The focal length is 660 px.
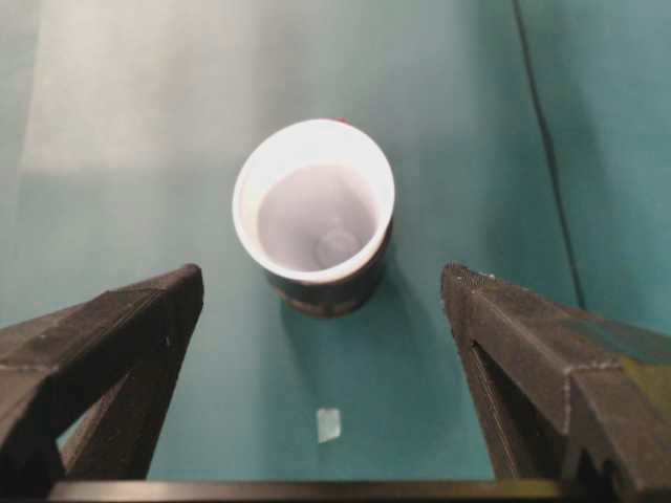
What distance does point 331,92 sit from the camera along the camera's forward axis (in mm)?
435

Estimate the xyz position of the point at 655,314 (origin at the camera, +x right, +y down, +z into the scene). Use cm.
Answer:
(18.0, 1.9, 38.1)

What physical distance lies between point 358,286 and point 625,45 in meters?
0.27

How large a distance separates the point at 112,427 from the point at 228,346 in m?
0.28

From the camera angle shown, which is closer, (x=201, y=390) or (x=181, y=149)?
(x=201, y=390)

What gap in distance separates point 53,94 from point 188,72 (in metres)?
0.09

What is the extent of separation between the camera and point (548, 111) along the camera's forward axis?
0.43m

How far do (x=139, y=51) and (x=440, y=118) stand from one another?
8.31 inches

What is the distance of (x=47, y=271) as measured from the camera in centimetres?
38.8

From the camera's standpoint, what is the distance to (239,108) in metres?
0.43

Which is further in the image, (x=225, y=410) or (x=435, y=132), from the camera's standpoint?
(x=435, y=132)

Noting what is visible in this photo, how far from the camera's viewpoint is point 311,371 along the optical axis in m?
0.36

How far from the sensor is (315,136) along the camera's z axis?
32.7 cm

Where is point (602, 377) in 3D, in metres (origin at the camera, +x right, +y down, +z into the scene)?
(0.026, 0.010, 0.067)

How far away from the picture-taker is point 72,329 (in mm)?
79

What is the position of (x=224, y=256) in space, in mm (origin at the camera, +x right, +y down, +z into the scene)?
(-74, -16, 391)

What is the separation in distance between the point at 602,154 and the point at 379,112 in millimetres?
146

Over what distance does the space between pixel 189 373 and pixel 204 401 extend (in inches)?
0.72

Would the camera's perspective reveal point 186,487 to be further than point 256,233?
No

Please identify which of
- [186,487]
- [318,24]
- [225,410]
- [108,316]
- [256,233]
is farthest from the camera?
[318,24]

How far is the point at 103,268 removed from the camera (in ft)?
1.27

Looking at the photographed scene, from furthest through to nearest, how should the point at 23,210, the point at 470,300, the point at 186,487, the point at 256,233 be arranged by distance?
the point at 23,210 > the point at 256,233 > the point at 470,300 > the point at 186,487

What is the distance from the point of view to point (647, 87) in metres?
0.44
